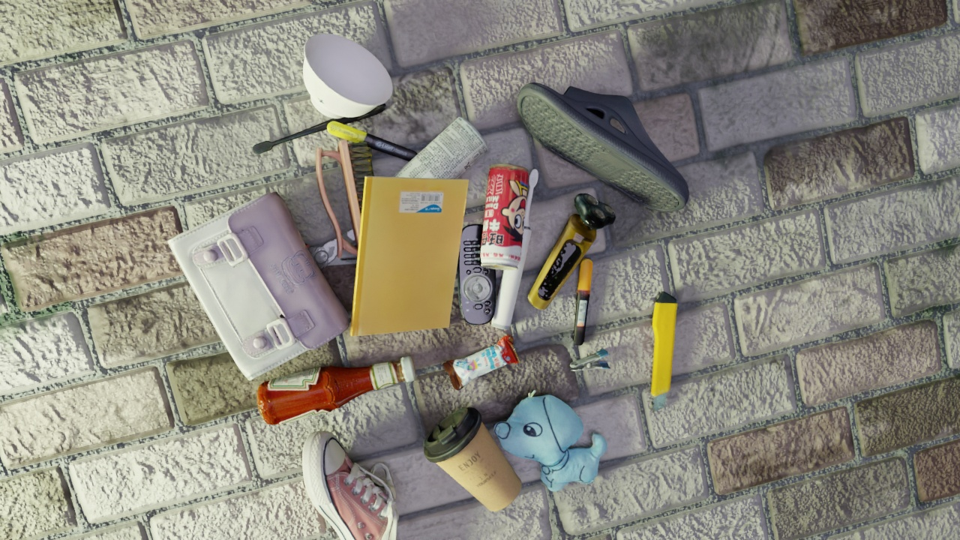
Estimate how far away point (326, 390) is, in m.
0.886
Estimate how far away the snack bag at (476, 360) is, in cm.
94.8
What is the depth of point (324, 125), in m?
0.889
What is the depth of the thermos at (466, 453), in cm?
93.3
